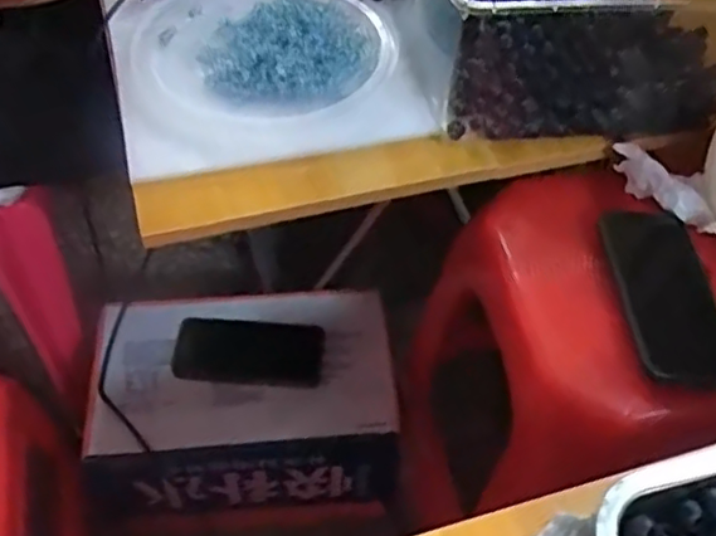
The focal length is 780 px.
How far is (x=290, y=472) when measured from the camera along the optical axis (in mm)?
852

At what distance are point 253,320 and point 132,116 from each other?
1.015 feet

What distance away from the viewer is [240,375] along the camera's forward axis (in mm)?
898

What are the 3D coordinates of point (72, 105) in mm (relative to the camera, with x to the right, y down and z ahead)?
(-272, -155, 746)

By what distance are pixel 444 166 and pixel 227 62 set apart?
0.21 meters

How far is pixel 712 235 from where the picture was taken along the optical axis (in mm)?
651

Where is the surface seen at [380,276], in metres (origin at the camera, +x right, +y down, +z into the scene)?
(0.033, 0.012, 1.130)

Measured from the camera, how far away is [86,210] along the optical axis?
3.921ft

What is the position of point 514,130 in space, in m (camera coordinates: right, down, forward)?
(0.133, -0.117, 0.662)

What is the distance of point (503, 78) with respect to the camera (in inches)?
27.41

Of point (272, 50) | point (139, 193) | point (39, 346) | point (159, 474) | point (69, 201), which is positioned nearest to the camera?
point (139, 193)

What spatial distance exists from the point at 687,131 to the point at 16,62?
0.63 m

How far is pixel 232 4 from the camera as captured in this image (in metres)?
0.77

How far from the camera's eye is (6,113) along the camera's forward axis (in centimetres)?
72.8

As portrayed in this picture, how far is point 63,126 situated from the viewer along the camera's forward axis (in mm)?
754

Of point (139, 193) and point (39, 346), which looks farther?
point (39, 346)

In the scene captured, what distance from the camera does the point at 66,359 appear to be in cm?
104.9

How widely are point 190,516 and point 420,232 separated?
18.79 inches

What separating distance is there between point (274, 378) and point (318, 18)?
40.3 cm

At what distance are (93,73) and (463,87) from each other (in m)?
0.36

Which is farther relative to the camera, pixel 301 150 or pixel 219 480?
pixel 219 480

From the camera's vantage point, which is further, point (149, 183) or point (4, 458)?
point (4, 458)

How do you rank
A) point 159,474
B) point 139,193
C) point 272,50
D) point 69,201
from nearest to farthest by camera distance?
point 139,193 → point 272,50 → point 159,474 → point 69,201
